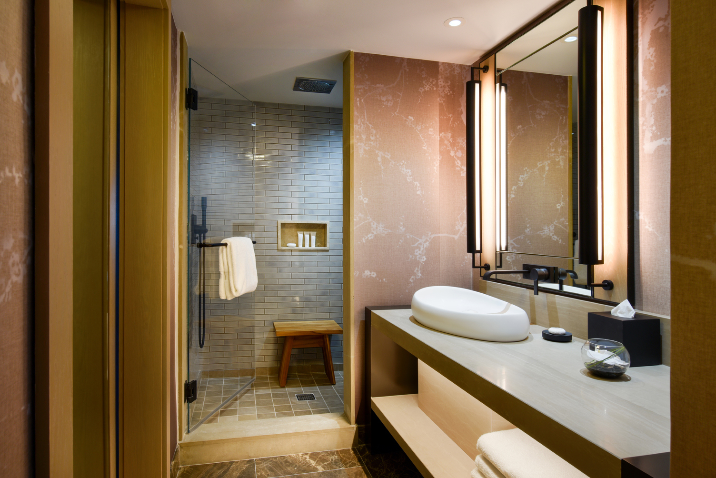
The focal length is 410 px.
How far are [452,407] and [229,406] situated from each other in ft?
5.20

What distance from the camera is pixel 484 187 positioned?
8.15 ft

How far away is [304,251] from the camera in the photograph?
145 inches

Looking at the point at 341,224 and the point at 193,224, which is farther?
the point at 341,224

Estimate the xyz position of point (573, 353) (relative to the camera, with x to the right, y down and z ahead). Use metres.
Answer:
(0.77, 0.41, 1.49)

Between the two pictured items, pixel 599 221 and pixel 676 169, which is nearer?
pixel 676 169

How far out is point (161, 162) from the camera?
5.30ft

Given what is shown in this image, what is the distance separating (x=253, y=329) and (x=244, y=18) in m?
2.03

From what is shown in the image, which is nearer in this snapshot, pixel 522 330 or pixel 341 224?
pixel 522 330

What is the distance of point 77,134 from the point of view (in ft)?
4.09

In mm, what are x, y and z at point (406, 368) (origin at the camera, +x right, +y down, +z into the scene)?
(287, 766, 2453)

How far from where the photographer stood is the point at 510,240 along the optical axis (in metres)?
2.26

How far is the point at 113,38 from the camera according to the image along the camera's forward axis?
1488 millimetres

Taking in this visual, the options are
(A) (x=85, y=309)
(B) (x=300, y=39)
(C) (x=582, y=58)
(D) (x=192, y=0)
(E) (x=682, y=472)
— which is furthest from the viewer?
(B) (x=300, y=39)

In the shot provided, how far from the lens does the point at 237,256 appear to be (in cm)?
273

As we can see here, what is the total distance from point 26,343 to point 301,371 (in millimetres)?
3237

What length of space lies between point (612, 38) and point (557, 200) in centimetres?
67

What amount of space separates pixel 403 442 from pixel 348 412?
707 mm

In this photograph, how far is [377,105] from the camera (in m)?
2.49

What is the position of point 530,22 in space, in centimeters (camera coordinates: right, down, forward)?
(87, -109, 208)

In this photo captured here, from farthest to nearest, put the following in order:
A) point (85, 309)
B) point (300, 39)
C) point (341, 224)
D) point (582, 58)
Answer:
point (341, 224)
point (300, 39)
point (582, 58)
point (85, 309)

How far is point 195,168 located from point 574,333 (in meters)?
2.13

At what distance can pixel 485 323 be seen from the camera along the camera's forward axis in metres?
1.63
